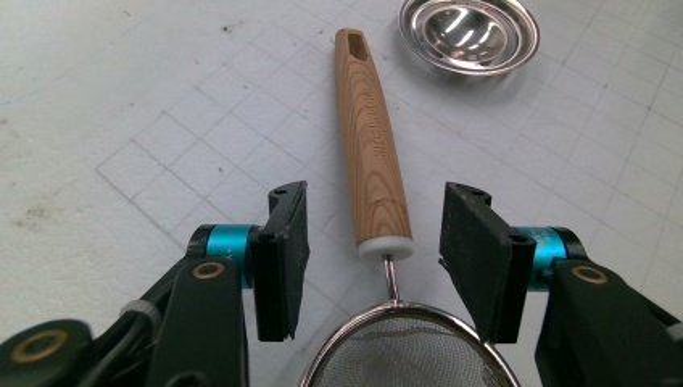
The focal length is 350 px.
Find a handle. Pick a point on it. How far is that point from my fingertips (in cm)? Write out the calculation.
Where the fingertips would meet: at (371, 216), depth ~ 11.4 cm
Handle: at (372, 171), depth ~ 13.0 cm
Forward = object depth - fingertip depth = 13.0 - 11.4 = 1.6 cm
Right of the fingertips ~ 0.2 cm
Down from the fingertips ~ -1.5 cm
Distance = sqrt(forward**2 + right**2 + down**2) = sqrt(1.6**2 + 0.2**2 + (-1.5)**2) = 2.2 cm
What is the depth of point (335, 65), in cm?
17.3
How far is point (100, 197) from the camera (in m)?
0.15
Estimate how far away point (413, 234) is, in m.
0.15
